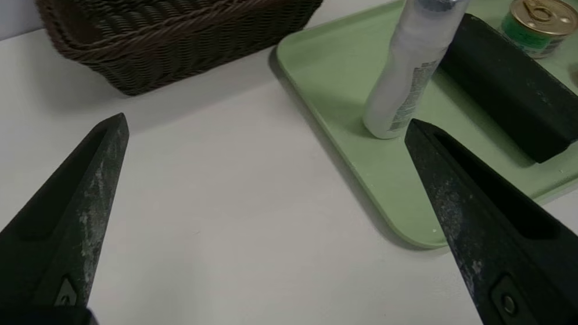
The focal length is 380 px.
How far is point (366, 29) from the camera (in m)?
0.44
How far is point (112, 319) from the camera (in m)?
0.28
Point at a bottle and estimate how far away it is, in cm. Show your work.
Pixel: (415, 57)
Opposite edges: (389, 44), (439, 63)
Span in the image = sqrt((439 - 389)^2 + (63 - 44)^2) = 53 px
Actual span: about 3.8 cm
Distance from the camera = focal length * actual span / span in the image = 380 * 3.8 / 53 = 27.2 cm
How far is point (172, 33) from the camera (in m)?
0.31
